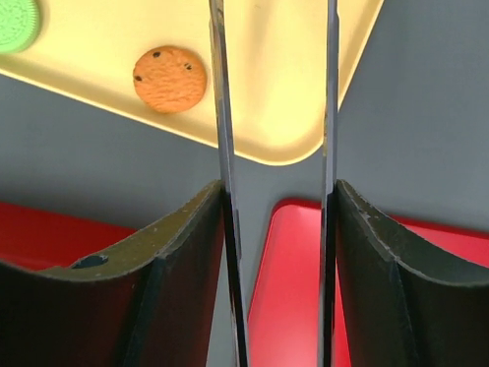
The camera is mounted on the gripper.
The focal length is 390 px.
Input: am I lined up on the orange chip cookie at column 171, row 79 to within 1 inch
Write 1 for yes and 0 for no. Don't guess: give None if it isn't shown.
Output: 0
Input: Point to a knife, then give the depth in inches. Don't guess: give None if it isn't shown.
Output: None
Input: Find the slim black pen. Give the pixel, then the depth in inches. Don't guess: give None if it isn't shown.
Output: None
